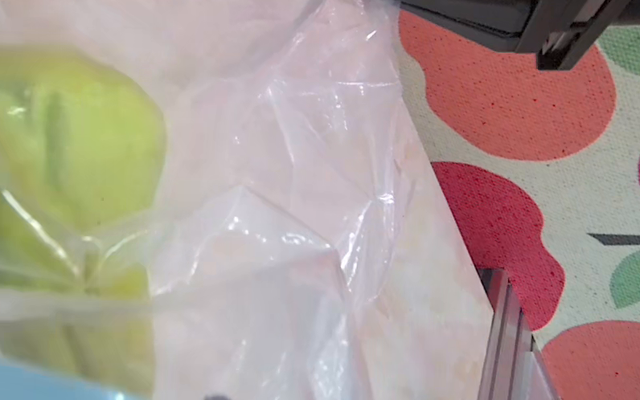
Of the surface at (576,141) and the surface at (446,344), which lies nearer to the camera? the surface at (446,344)
Is the surface at (622,381) more than 50 cm from where the picture was taken? Return a boolean. true
Guess how far the surface at (539,259) is from the lens. Report lengths in centimeters. Round it. 57 cm
Is it the case that the surface at (410,352) lies farther from the camera than the surface at (481,356)? Return a boolean. false
Estimate the distance from the camera to the surface at (501,87). Report lengths in centimeters. Round it. 50 cm
